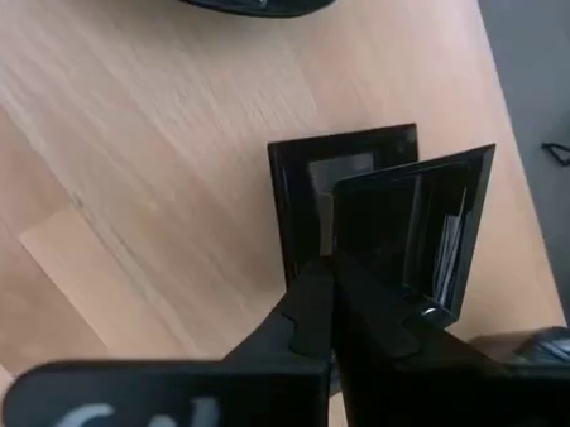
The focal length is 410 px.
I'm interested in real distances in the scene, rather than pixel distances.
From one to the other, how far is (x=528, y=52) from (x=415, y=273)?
93.62 inches

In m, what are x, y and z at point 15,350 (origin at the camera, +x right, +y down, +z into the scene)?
(-0.161, 0.082, 0.244)

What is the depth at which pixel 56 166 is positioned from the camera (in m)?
0.118

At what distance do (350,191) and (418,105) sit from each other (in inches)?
3.03

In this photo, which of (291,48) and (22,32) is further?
(291,48)

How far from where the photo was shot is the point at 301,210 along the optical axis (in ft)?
0.472

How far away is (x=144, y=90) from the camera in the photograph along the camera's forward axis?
0.128 metres

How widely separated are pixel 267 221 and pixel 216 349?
5.0 cm

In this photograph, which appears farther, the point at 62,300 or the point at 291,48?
the point at 62,300

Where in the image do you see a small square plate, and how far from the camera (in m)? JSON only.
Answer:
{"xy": [416, 235], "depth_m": 0.144}

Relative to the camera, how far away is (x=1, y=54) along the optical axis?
109mm

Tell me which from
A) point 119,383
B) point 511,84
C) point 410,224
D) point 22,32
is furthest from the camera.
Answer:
point 511,84

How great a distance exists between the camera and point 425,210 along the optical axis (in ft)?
0.479

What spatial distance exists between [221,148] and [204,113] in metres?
0.013

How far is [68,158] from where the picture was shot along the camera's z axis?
120 millimetres

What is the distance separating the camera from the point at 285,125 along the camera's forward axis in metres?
0.153

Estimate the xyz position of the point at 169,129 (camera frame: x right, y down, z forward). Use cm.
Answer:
(-3.7, -2.7, 13.3)

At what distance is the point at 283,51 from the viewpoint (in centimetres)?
14.9
